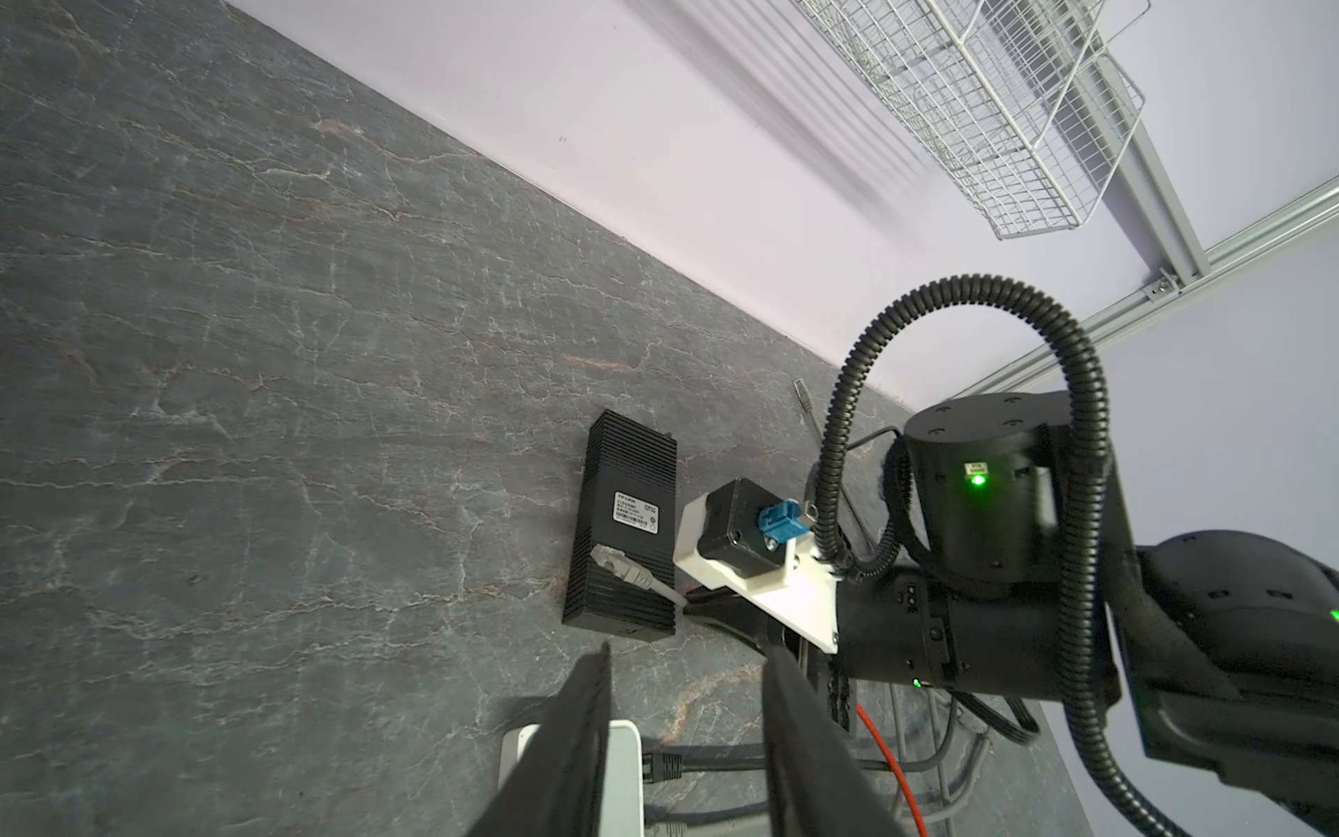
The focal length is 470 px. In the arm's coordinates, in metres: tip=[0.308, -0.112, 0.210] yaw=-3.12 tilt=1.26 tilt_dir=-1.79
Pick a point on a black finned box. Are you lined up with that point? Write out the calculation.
Black finned box: pixel (625, 513)
Where the gripper would land if lowered vertically: (410, 779)
Offset right in the image ≈ 0.083 m
Offset up in the image ≈ 0.138 m
Image right, in the arm's axes = (cos(yaw), sin(yaw)) = (cos(-3.12), sin(-3.12)) = (-1.000, -0.022)
Image up, in the arm's axes = (-sin(yaw), cos(yaw)) = (0.022, -1.000)
Move = offset right · image right + offset up · image up = 0.083 · (-1.000, -0.022) + 0.138 · (0.022, -1.000) = (-0.080, -0.140) m
Goal = tip + move = (0.308, -0.112) + (-0.080, -0.140) = (0.228, -0.252) m
Length of the move = √((-0.080)² + (-0.140)²) = 0.161 m
Lined up (within 0.02 m)? 0.161 ≥ 0.02, so no
